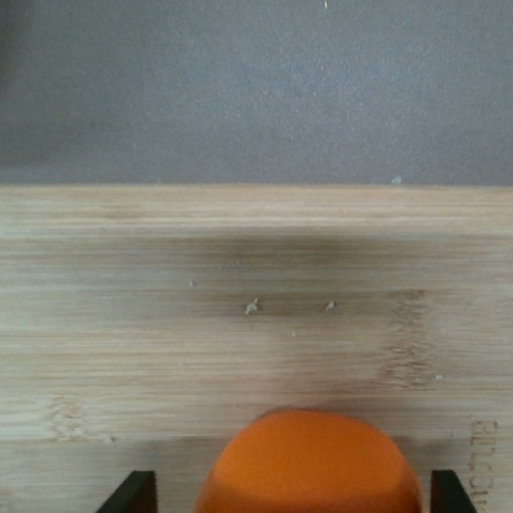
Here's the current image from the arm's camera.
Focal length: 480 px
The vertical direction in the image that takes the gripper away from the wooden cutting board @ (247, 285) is down.
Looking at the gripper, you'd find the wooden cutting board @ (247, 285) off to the left in this shot.
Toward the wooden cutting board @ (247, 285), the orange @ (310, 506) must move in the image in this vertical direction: up.
